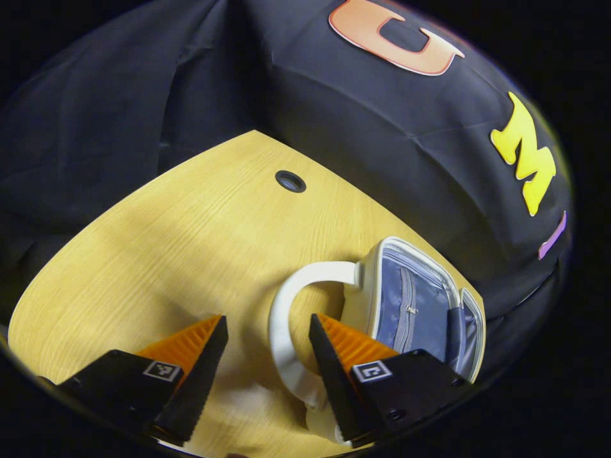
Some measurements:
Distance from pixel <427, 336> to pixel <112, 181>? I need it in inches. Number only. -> 27.6
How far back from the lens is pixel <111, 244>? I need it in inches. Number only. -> 4.5
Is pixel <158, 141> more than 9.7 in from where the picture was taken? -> yes
